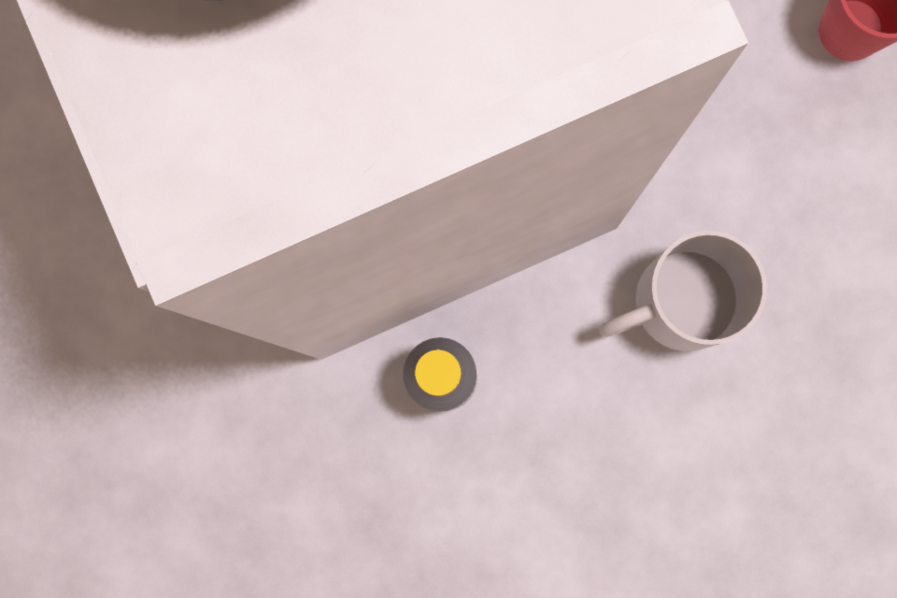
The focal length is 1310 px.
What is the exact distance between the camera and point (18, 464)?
38.70 inches

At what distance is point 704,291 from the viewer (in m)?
0.97

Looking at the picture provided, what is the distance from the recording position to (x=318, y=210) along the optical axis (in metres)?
0.49

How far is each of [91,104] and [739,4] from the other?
24.95 inches

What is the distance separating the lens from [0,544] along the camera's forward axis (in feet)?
3.21

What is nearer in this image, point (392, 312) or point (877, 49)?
point (392, 312)

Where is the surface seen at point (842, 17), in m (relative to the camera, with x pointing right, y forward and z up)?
(0.274, 0.910, 0.196)

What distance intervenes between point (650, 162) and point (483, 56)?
0.748ft

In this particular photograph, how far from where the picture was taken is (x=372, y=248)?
0.58 metres

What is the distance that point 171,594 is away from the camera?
971 mm

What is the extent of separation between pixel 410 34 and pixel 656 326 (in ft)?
1.55

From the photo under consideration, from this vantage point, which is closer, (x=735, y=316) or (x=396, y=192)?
(x=396, y=192)

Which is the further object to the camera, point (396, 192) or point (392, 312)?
point (392, 312)

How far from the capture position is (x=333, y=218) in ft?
1.61

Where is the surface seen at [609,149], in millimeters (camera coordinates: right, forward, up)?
(73, 595, 68)

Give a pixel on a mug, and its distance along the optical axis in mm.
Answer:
(697, 293), 975 mm

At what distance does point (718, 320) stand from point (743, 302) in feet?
0.11

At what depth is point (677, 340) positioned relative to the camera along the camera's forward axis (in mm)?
908
